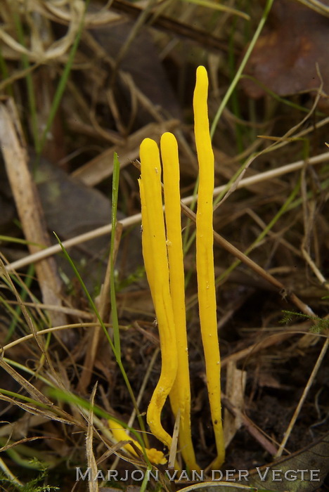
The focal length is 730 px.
**Question:** What's the distance to the pale dry stick seen at <253, 266> from the camera position?
**Answer:** Close to 137mm.

**Question:** distance from the pale dry stick seen at <253, 266> to the green grass blade seen at <112, 253>?
**Answer:** My estimate is 33mm.

**Question:** how far away is the clustered fungal fruiting body seen at <172, 277> from the camera in this shot
**Answer:** I'd estimate 114mm.

**Question:** How far away from the viewer does the slender yellow fungal stalk seen at <207, 257> sit?
**Answer:** Looks like 113mm.

**Question:** I want to know how far the green grass blade seen at <112, 253> is from the camera.
**Answer:** It's about 116mm away.

